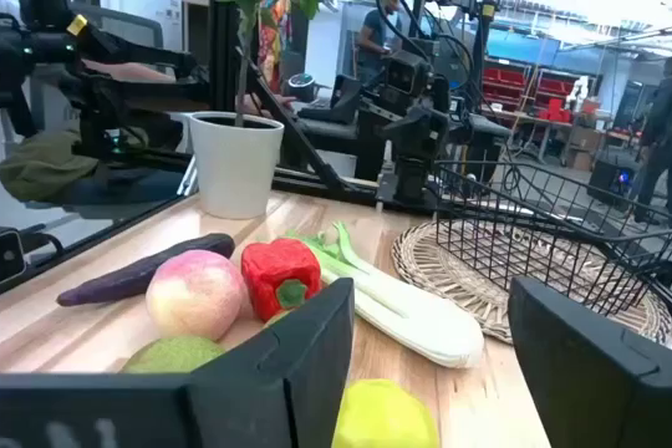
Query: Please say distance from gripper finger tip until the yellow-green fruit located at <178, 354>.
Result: 20.2 cm
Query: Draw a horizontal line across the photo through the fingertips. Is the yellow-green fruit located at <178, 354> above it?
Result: no
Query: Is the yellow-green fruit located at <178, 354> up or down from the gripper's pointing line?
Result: down
